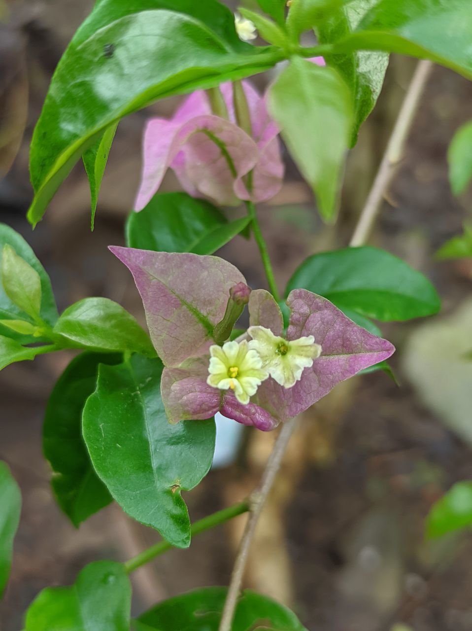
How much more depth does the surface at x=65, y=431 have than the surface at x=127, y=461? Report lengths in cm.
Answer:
4.4
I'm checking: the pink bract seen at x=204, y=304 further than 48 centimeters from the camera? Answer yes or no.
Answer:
No.
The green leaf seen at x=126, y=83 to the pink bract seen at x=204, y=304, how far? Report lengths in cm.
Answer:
5.1
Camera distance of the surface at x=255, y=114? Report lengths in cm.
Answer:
24.2
